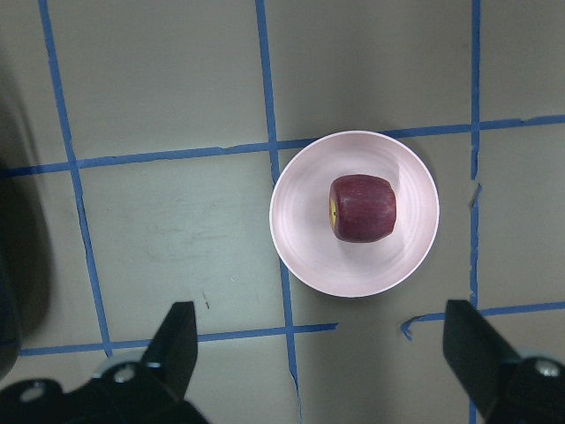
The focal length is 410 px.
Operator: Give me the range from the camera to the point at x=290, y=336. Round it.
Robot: approx. 21 inches
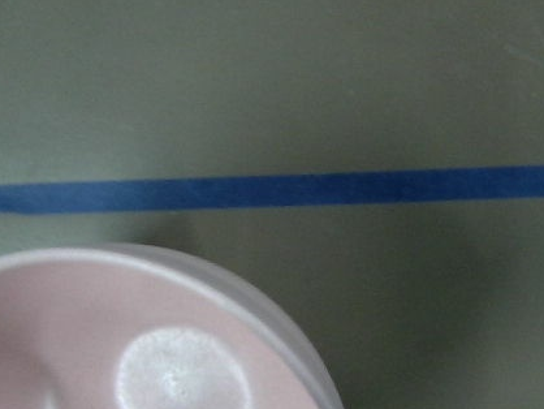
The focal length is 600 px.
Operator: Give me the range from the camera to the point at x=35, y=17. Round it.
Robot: approx. 8 inches
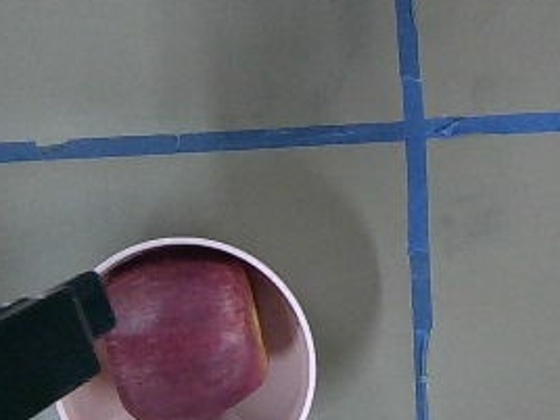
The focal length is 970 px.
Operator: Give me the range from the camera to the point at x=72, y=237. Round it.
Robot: approx. 20 inches
